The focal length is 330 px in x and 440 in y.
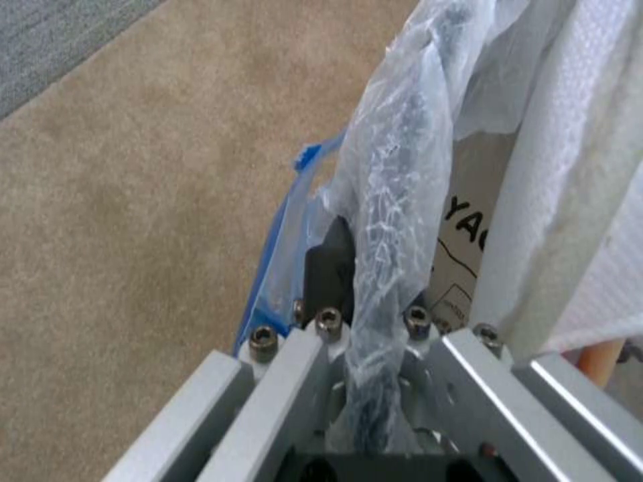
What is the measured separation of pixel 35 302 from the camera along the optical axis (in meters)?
0.353

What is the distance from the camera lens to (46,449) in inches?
12.00

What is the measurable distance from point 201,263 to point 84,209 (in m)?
0.155

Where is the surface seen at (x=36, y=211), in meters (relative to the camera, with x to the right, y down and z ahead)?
(-0.345, -0.029, 0.392)

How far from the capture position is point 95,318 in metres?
0.362

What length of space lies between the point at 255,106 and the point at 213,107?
6.9 centimetres

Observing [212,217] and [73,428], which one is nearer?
[73,428]

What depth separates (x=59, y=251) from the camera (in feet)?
1.249

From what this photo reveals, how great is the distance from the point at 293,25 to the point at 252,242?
413 millimetres

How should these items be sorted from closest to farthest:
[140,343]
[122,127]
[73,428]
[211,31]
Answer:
[73,428], [140,343], [122,127], [211,31]

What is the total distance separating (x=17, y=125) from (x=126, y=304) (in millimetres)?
254

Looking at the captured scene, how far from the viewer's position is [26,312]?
0.346 metres

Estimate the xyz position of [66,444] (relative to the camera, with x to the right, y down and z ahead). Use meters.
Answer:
(-0.244, 0.145, 0.310)

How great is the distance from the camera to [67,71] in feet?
1.613

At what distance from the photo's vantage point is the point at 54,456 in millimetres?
304

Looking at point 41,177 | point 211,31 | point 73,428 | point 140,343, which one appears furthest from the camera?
point 211,31

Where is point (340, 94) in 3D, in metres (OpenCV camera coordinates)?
(0.038, -0.216, 0.633)

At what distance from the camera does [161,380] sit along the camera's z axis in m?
0.355

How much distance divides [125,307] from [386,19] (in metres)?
0.736

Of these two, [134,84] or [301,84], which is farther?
[301,84]

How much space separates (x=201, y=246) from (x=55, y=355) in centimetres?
17.4

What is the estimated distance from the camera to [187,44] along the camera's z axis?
58.1cm
